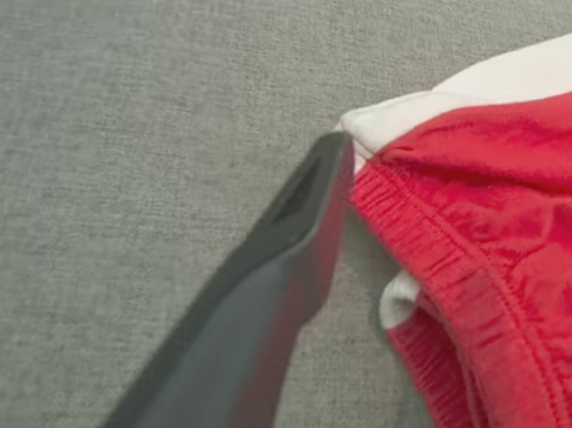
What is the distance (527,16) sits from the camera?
227 mm

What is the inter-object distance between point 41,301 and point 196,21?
0.098 m

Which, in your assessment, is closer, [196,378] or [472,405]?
[196,378]

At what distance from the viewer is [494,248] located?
160 mm

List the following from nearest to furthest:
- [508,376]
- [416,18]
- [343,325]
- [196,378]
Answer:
[196,378] < [508,376] < [343,325] < [416,18]

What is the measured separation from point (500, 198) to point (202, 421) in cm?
12.4

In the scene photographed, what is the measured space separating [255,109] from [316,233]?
10.3 cm

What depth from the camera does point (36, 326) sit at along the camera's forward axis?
15.4cm

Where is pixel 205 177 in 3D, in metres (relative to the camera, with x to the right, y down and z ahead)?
(-0.022, -0.011, 0.174)

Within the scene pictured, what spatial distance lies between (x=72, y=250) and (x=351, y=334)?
0.072 meters

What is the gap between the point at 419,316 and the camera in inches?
6.26

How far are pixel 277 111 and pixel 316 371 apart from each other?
0.080 meters

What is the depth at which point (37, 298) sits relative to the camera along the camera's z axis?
6.15 inches

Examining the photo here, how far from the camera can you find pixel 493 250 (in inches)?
6.29

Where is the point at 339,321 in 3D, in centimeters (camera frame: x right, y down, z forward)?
(1.5, 2.9, 16.0)

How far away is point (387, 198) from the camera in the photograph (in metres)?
0.167

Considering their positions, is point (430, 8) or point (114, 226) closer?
point (114, 226)

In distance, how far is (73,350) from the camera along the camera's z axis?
0.499 feet

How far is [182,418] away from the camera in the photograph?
70 millimetres

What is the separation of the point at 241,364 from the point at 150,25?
14.9 cm

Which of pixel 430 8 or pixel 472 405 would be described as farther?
pixel 430 8

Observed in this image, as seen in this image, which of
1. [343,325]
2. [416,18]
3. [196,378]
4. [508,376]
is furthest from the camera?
[416,18]

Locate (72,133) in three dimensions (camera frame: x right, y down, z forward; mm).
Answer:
(-57, -23, 176)
